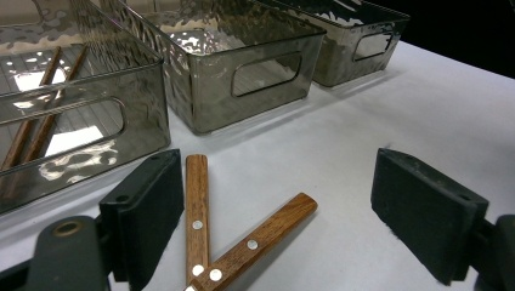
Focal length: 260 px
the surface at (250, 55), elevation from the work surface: 7.0 cm
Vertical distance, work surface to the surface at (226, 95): 3.8 cm
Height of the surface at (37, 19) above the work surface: 3.8 cm
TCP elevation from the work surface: 7.7 cm
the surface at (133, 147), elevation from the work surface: 1.6 cm
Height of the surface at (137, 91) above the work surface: 6.1 cm
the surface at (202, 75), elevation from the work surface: 6.1 cm
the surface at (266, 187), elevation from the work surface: 0.0 cm
